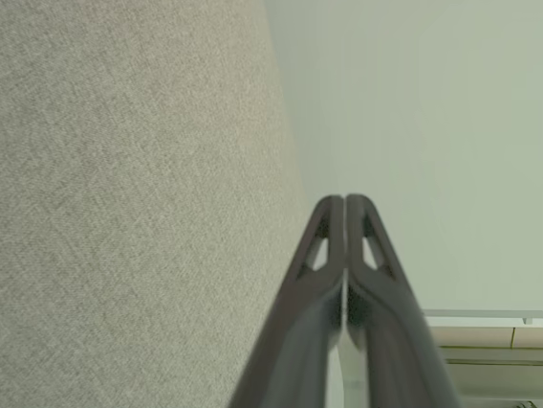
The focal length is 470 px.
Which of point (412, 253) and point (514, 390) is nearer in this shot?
point (412, 253)

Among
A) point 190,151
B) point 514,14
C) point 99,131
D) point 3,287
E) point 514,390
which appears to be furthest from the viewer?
point 514,390

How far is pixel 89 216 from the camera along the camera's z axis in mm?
187

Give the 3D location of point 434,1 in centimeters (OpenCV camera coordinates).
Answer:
(23.1, -28.8, 62.9)

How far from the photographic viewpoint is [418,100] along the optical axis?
72.3cm

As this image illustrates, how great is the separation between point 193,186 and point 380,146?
1.938 ft

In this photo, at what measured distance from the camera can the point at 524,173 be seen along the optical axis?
75.0 cm

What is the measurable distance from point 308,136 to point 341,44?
0.17 metres

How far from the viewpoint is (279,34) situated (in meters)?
0.71

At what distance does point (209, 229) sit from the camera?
0.27 m

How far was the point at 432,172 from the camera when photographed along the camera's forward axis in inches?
31.39

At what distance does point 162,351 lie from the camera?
23.2 cm

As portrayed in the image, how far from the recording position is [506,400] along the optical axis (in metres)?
3.81

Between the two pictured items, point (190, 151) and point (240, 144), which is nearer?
point (190, 151)

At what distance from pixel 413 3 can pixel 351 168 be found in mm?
300

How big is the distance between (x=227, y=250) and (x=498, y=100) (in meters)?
0.58

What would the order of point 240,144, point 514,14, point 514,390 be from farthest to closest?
point 514,390, point 514,14, point 240,144

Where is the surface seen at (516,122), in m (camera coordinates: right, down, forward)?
(0.391, -0.130, 0.701)

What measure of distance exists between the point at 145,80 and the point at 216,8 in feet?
0.32

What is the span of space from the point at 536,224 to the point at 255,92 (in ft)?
2.25

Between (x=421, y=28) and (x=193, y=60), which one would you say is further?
(x=421, y=28)

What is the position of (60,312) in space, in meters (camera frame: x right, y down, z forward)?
(-0.076, 0.039, 0.179)

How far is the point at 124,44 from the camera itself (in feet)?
0.66
